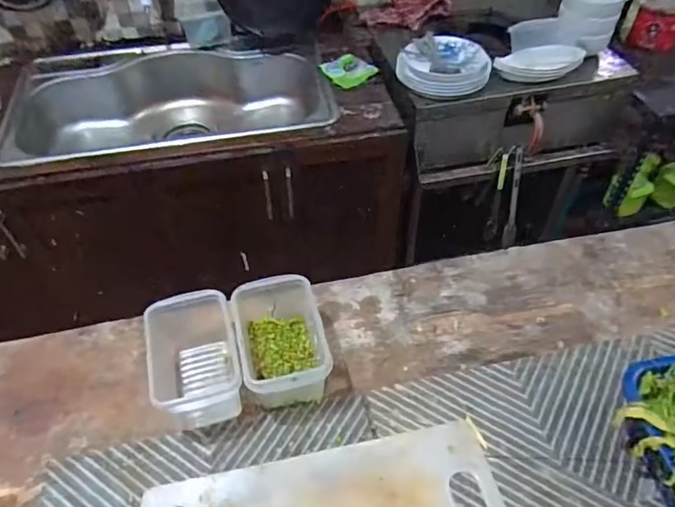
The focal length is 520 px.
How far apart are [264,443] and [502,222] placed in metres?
1.005

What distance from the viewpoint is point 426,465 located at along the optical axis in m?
0.602

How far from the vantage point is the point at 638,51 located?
150.0 centimetres

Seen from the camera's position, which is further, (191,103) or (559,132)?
(191,103)

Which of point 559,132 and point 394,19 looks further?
point 394,19

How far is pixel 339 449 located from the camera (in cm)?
61.1

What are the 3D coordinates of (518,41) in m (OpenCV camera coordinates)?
(0.443, -0.518, 1.297)

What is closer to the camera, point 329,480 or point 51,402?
point 329,480

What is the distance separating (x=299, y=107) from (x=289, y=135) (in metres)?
0.349

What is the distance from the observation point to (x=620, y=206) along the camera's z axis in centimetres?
155.8

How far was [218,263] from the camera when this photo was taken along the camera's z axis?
4.526 feet

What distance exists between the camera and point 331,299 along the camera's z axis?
794mm

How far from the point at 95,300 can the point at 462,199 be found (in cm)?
102.4

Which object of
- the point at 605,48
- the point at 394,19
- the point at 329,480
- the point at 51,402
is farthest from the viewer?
the point at 394,19

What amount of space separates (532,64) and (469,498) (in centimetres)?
106.5

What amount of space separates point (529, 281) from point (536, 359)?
14.6 centimetres

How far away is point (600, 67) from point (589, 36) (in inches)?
4.34

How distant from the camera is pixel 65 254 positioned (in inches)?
51.34

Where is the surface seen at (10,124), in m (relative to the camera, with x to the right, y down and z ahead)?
(-0.840, -0.332, 1.312)

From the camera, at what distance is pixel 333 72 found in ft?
4.662

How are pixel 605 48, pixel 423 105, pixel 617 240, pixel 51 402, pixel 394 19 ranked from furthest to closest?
pixel 394 19 > pixel 605 48 > pixel 423 105 > pixel 617 240 > pixel 51 402

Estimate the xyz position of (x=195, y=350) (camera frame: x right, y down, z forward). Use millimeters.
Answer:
(-205, 141, 737)

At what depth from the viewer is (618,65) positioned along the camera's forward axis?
1356mm
